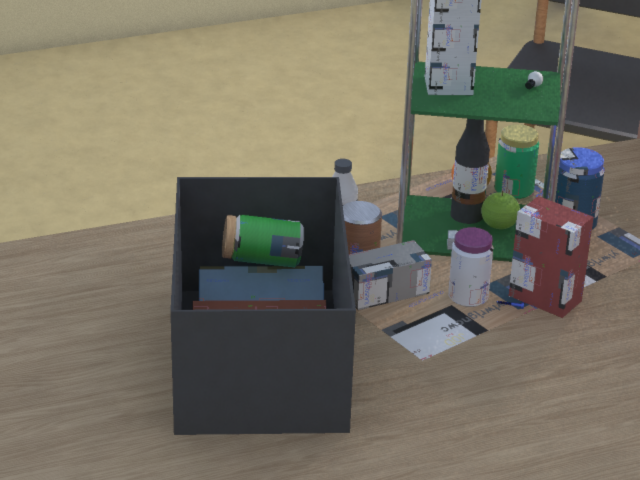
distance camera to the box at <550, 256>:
257 cm
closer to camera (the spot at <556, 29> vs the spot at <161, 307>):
the spot at <161, 307>
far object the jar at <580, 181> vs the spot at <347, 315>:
the jar at <580, 181>
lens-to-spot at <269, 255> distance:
249 cm
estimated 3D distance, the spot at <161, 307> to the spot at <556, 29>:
292 cm
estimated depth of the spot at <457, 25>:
261 cm
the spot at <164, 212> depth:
415 cm
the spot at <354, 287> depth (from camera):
261 cm
